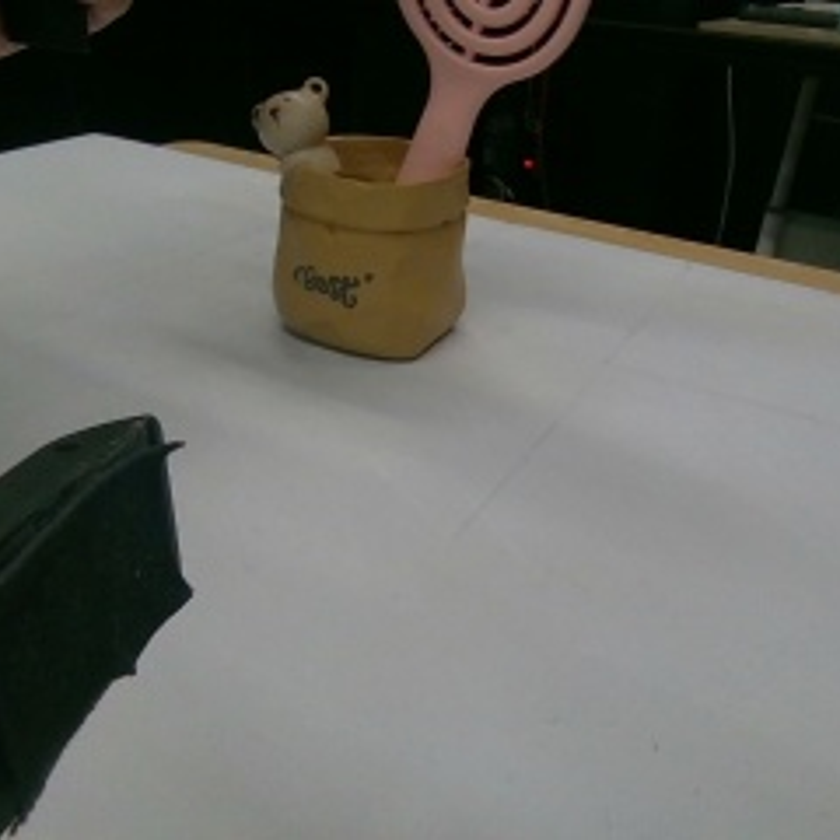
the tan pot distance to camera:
30 centimetres
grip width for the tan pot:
8 centimetres
